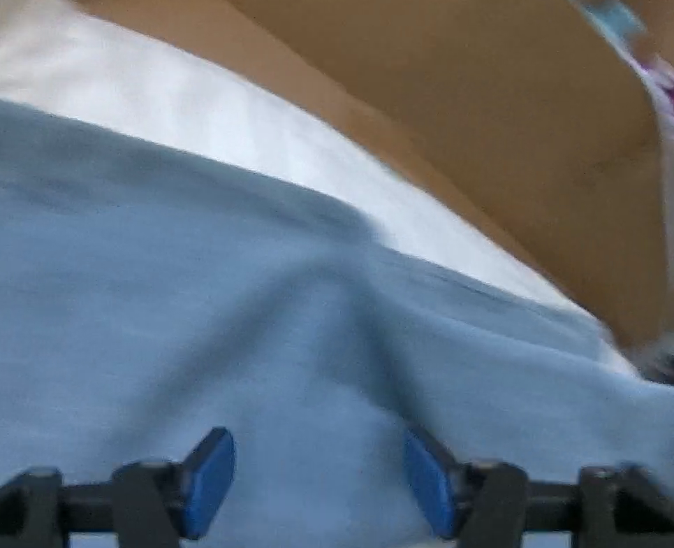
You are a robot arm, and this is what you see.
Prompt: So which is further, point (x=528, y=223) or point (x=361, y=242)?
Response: point (x=528, y=223)

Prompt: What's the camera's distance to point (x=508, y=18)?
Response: 408 millimeters

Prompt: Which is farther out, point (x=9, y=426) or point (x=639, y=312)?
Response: point (x=639, y=312)

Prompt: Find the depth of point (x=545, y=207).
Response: 526 millimeters

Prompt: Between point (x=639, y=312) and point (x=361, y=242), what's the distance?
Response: 418 millimeters

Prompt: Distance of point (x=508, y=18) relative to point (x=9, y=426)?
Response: 475 millimeters

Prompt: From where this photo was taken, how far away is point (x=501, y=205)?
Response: 544 millimeters

